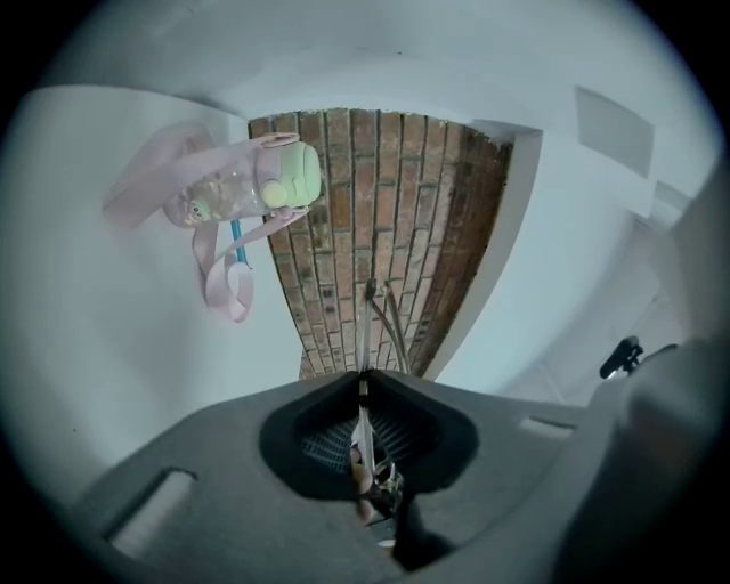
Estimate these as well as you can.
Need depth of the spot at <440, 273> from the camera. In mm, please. Roughly 597mm.
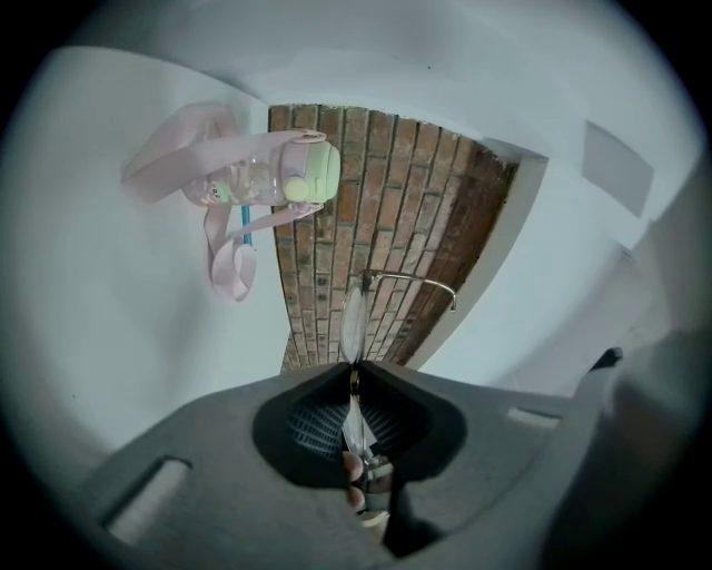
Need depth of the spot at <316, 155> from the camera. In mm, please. Roughly 134mm.
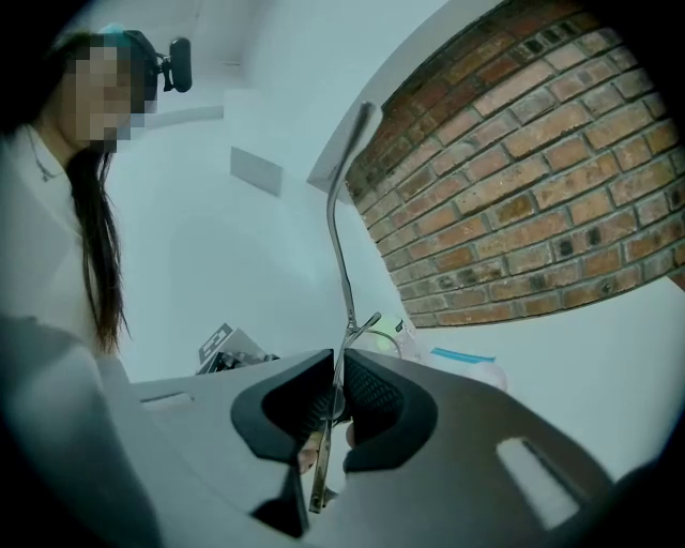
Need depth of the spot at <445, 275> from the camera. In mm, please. Roughly 419mm.
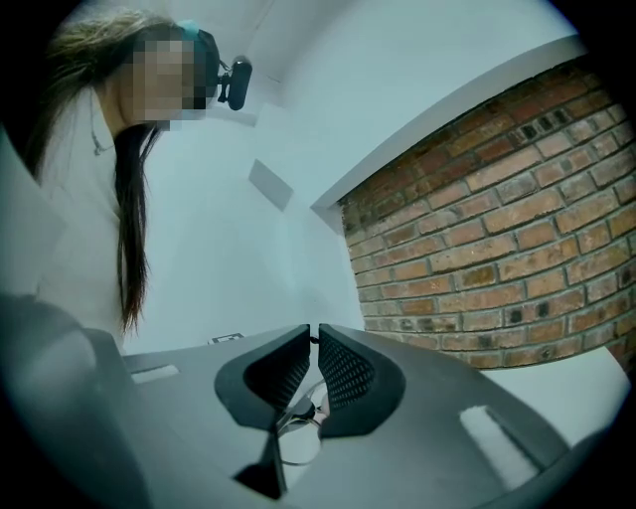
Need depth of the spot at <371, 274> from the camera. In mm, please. Roughly 548mm.
